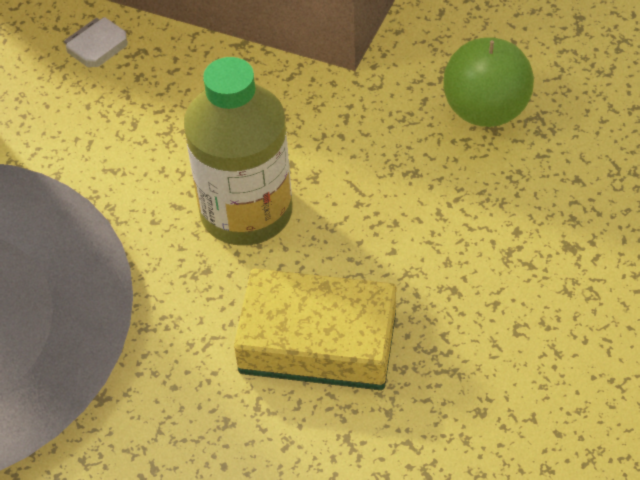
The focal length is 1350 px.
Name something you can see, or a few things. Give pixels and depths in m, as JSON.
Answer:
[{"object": "plug", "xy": [96, 42], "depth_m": 0.988}]

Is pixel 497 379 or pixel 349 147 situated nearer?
pixel 497 379

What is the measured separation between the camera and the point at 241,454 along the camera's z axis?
2.605 feet

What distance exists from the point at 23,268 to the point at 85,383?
107 mm

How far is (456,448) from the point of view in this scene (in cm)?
79.1

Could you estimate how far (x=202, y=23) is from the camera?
3.292 ft

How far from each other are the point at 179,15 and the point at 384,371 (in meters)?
0.35

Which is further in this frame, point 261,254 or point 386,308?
point 261,254

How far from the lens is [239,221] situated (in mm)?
864

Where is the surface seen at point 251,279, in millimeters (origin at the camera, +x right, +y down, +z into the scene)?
(-42, 24, 829)

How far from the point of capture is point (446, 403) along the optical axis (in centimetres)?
80.9

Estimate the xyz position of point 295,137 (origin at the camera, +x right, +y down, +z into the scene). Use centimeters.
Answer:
(-1.7, -7.1, 93.9)

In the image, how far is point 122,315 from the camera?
839mm

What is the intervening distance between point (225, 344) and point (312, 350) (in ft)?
0.23

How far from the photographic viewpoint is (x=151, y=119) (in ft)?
3.13

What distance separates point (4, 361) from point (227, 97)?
0.706 ft

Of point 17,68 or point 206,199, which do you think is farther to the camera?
point 17,68

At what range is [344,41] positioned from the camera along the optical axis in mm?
955
